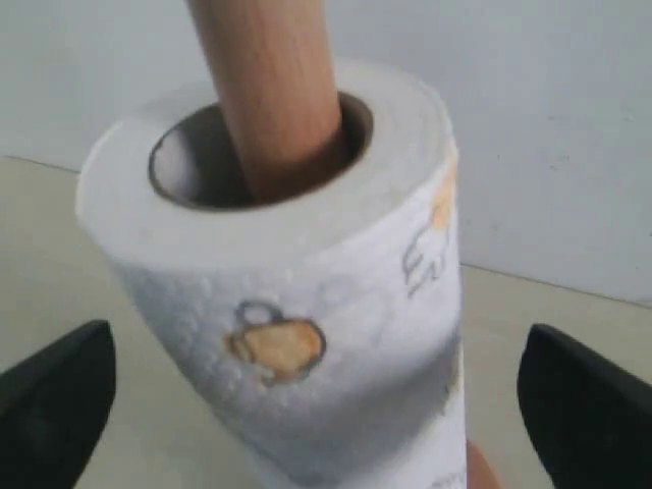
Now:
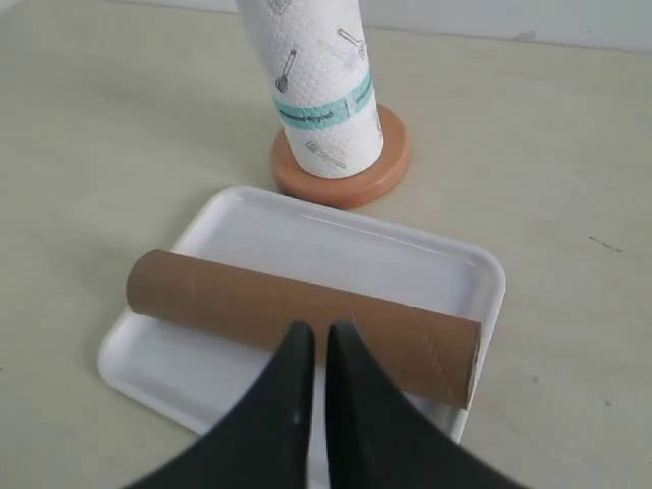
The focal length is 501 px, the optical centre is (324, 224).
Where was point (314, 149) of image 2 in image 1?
out of view
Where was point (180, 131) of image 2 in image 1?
[133, 406]
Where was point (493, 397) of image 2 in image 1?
out of view
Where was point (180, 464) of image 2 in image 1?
on the gripper
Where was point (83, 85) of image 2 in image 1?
[19, 293]
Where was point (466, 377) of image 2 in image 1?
out of view
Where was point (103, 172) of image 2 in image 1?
out of view
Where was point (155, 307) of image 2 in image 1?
out of view
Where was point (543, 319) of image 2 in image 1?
out of view
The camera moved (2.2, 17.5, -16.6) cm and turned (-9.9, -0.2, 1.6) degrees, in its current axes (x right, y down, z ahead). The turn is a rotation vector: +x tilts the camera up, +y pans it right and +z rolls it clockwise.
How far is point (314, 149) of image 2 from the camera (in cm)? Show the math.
Match in image 1: out of view, so can't triangulate
Depth by eye ≈ 41.3 cm
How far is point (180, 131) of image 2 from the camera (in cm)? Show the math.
Match in image 1: (133, 406)
Lens distortion: small
Without the rotation = (133, 406) rotated by (9.9, 0.2, -1.6) degrees = (148, 318)
Shift in y = 318 - 131 = 187 px
Pixels from centre = 318 - 224 = 94 px
Depth = (focal length * move down - pixels from centre * move ahead) / shift = (501 * 17.5 - 94 * (-16.6)) / 187 = (8767.5 - (-1560.4)) / 187 = 10327.9 / 187 = 55.2 cm
